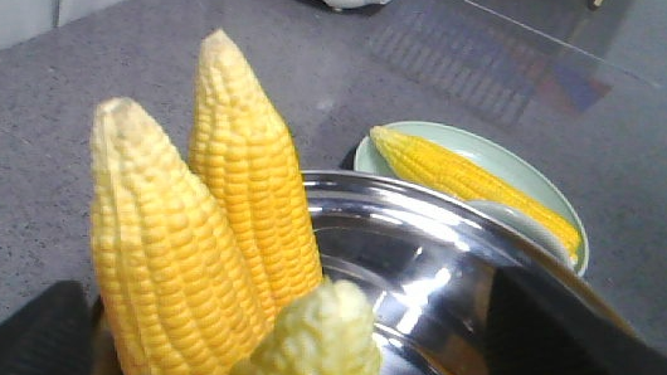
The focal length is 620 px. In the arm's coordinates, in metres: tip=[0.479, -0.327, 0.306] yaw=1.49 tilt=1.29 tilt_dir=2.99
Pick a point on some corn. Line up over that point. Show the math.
Corn: pixel (185, 315)
Where the gripper would land: (285, 321)
Error right in the picture ≈ -0.014 m
Error up in the picture ≈ 0.039 m
Picture right, in the arm's axes = (cos(yaw), sin(yaw)) = (cos(1.49), sin(1.49)) = (0.081, 0.997)
Picture up, in the arm's axes = (-sin(yaw), cos(yaw)) = (-0.997, 0.081)
Move = error right · picture right + error up · picture up = -0.014 · (0.081, 0.997) + 0.039 · (-0.997, 0.081) = (-0.040, -0.011) m
New position = tip + move = (0.479, -0.327) + (-0.040, -0.011) = (0.439, -0.338) m
Distance to move = √((-0.040)² + (-0.011)²) = 0.041 m
Already lined up (within 0.02 m)? 0.041 ≥ 0.02, so no
